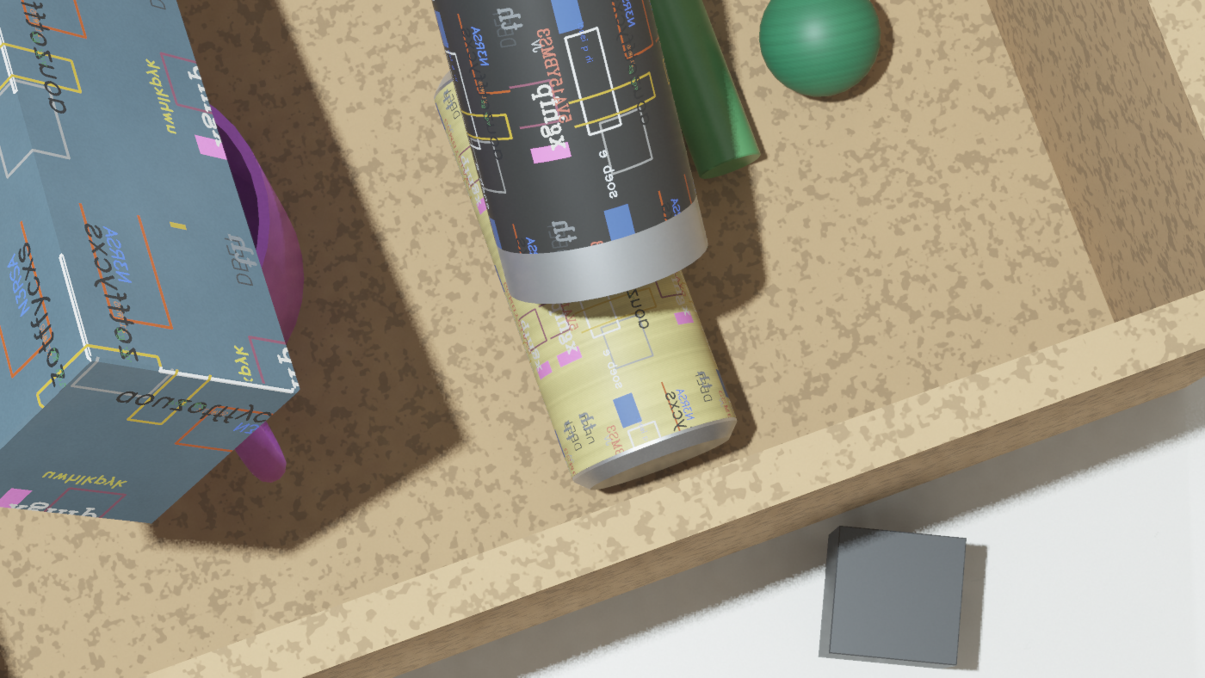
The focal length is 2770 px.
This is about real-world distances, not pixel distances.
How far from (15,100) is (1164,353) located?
29.4 centimetres

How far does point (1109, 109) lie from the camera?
2.592 feet

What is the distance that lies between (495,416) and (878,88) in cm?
16.1

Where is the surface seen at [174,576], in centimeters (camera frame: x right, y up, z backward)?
(-13.3, -7.4, -85.9)

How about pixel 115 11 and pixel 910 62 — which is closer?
pixel 115 11

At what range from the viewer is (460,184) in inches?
34.54

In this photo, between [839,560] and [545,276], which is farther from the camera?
[839,560]

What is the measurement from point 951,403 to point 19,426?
0.231 metres

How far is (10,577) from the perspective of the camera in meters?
0.858

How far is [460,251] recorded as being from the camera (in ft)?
2.868

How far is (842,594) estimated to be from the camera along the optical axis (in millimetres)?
824

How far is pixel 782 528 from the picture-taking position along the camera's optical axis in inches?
32.55

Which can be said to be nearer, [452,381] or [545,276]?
[545,276]

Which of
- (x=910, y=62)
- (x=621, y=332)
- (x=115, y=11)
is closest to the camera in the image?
(x=115, y=11)

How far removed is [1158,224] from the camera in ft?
2.562

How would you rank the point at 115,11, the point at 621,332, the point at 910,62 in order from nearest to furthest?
the point at 115,11, the point at 621,332, the point at 910,62

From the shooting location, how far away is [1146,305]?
2.712 ft

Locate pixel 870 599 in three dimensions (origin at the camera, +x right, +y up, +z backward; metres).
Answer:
(0.080, -0.078, -0.824)

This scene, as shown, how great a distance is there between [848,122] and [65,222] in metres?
0.304

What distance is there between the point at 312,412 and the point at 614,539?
0.198 meters

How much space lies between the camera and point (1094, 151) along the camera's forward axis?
822 millimetres

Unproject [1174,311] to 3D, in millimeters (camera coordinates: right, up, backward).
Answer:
(145, 7, -704)

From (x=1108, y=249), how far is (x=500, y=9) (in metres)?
0.219
